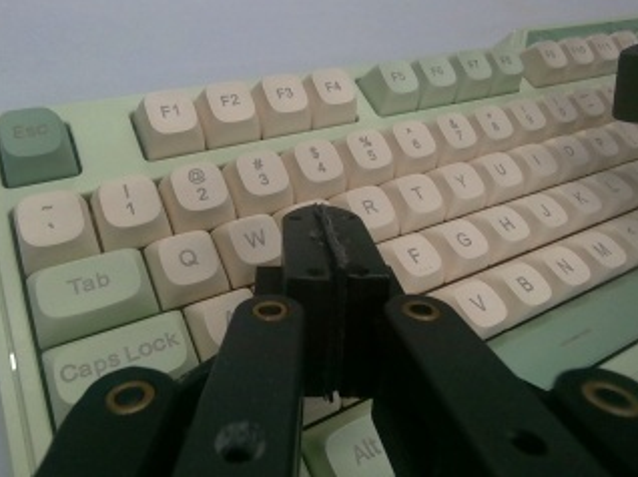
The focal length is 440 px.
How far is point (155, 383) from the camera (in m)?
0.06
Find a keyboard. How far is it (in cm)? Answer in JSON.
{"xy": [522, 197], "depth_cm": 15.5}
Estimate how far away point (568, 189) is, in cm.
15.5
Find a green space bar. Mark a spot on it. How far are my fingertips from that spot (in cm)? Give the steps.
Where the fingertips would meet: pixel (311, 244), depth ≈ 11.2 cm
Green space bar: pixel (598, 321), depth ≈ 12.7 cm
Forward = object depth - fingertip depth = 12.7 - 11.2 = 1.5 cm
Right of the fingertips ≈ 8.6 cm
Down from the fingertips ≈ 2.3 cm
Distance = √(forward² + right² + down²) = √(1.5² + 8.6² + 2.3²) = 9.0 cm
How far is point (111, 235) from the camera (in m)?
0.11
